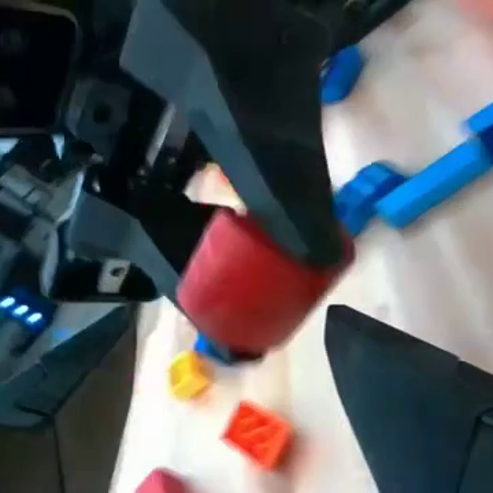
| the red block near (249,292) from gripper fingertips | 1.4 centimeters |
